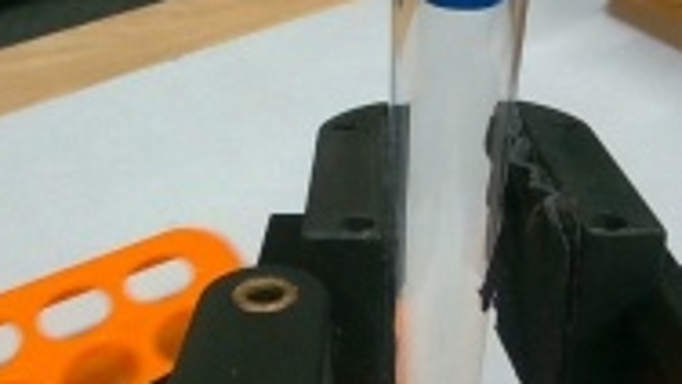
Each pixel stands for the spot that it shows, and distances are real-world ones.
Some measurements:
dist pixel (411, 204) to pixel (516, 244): 17 millimetres.
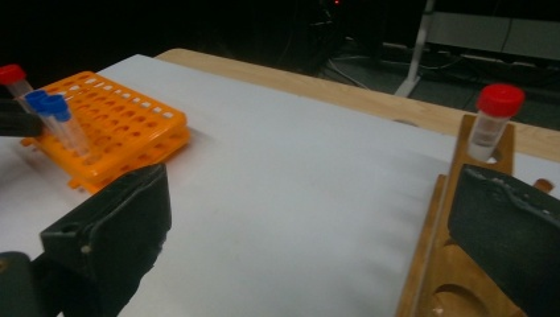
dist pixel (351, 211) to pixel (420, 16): 1974 millimetres.
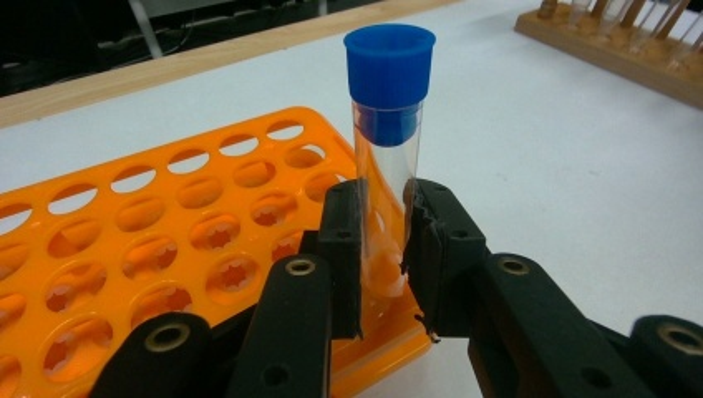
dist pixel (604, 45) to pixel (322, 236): 344 millimetres.
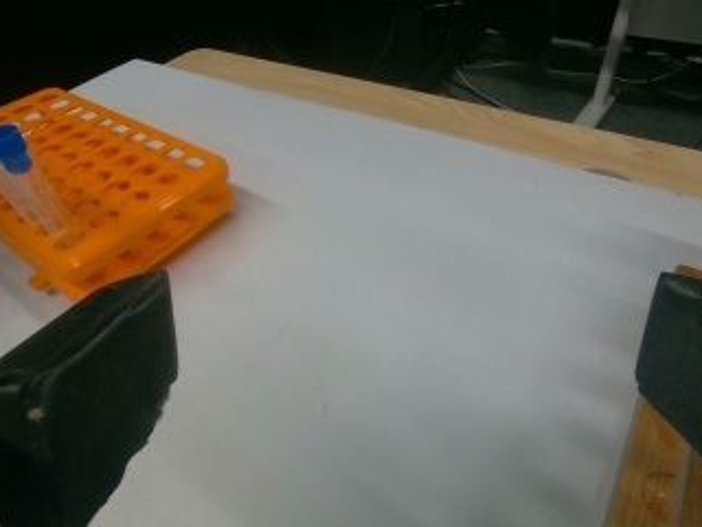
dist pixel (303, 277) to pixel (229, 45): 1442 millimetres.
